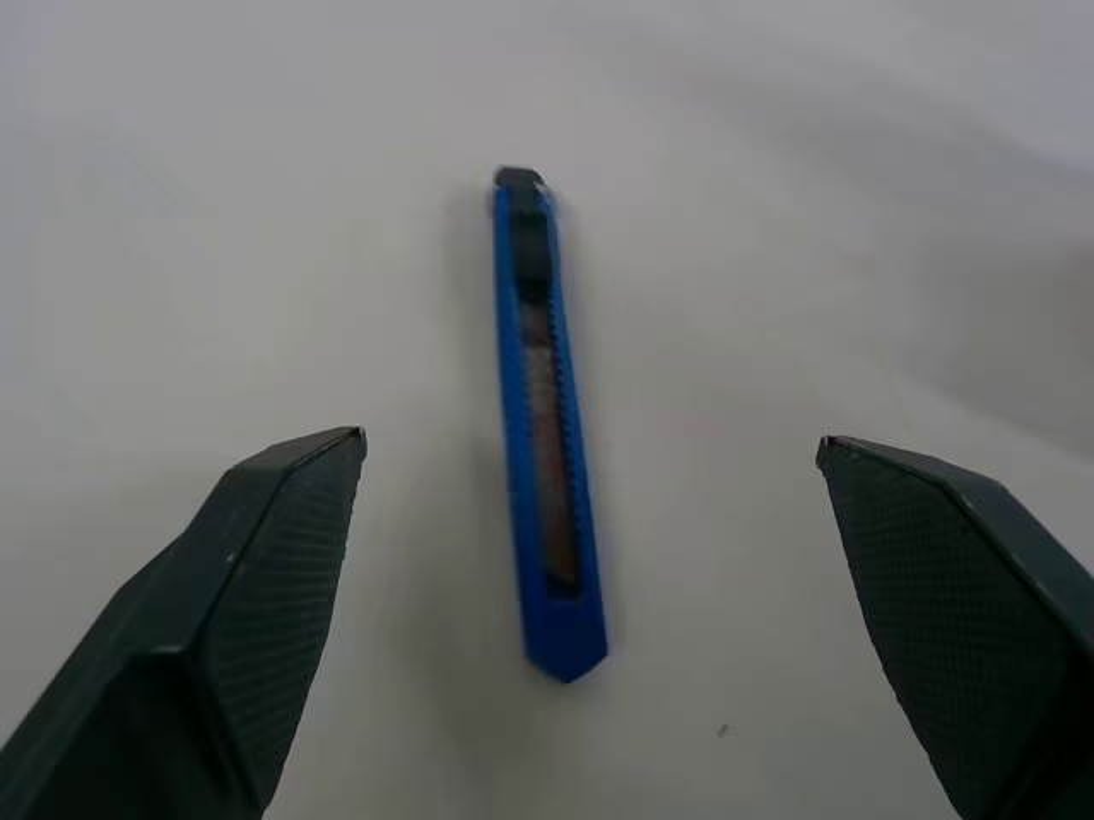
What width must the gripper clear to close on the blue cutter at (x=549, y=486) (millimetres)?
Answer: 14 millimetres.
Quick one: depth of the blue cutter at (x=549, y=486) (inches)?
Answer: 4.8 inches.
